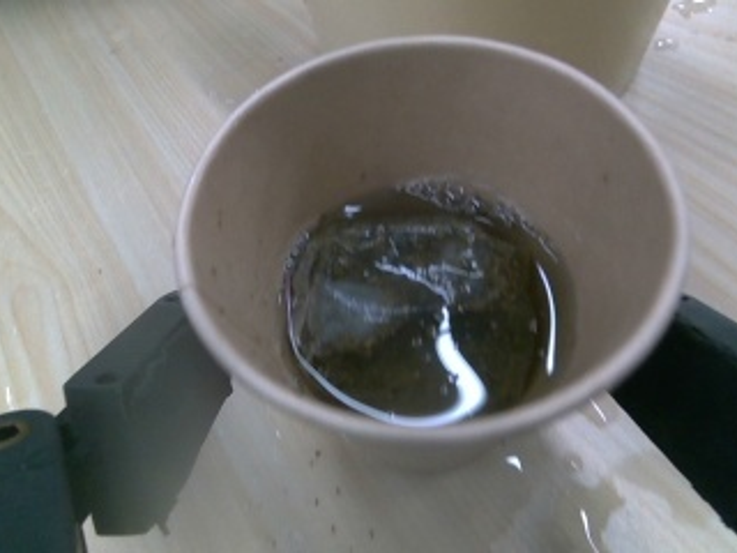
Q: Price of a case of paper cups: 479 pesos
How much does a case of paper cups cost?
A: A case of paper cups costs 479 pesos.
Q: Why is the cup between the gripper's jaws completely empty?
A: It isn't empty; it holds dark liquid.
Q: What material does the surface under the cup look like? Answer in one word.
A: Wood
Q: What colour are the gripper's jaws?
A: The gripper's jaws are dark grey to black.
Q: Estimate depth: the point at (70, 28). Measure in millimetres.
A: 265 mm
